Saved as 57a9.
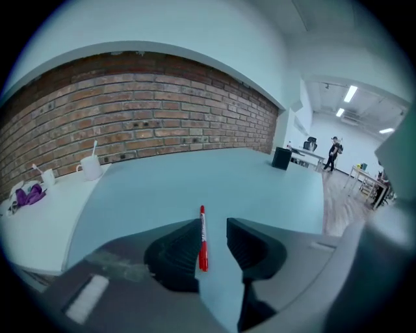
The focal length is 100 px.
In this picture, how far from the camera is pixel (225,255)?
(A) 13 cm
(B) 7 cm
(A) 13 cm
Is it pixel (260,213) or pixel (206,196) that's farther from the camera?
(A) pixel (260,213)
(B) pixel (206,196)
(B) pixel (206,196)
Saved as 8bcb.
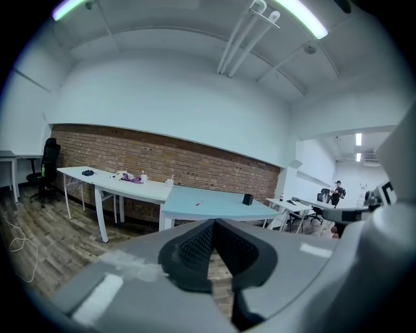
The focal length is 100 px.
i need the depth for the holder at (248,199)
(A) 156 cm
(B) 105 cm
(B) 105 cm
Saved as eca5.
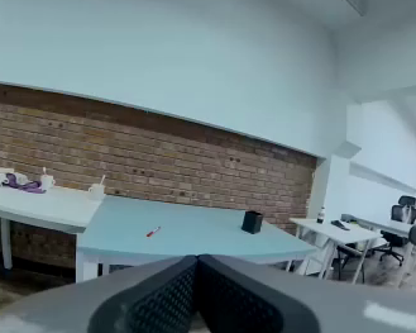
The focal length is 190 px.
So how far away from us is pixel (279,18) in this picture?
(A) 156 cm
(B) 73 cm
(A) 156 cm
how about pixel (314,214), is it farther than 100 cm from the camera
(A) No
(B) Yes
(B) Yes
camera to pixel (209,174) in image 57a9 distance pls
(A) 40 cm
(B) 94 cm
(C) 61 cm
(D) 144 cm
(A) 40 cm
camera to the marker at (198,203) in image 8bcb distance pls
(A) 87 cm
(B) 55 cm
(A) 87 cm
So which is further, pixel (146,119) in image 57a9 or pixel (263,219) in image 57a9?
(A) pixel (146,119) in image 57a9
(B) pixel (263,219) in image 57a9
(A) pixel (146,119) in image 57a9
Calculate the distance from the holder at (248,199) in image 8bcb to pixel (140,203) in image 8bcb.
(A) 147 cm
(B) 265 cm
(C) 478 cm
(A) 147 cm
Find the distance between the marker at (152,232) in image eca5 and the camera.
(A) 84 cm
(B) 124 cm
(A) 84 cm
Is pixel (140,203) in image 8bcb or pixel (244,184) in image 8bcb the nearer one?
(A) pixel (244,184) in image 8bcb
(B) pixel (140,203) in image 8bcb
(B) pixel (140,203) in image 8bcb
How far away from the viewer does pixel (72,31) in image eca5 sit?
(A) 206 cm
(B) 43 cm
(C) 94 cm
(C) 94 cm
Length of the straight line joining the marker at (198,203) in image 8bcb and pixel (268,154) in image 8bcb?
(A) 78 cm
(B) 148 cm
(B) 148 cm
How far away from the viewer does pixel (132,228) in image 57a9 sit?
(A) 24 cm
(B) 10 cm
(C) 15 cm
(C) 15 cm
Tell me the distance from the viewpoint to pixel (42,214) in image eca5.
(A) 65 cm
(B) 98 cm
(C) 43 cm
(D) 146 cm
(A) 65 cm
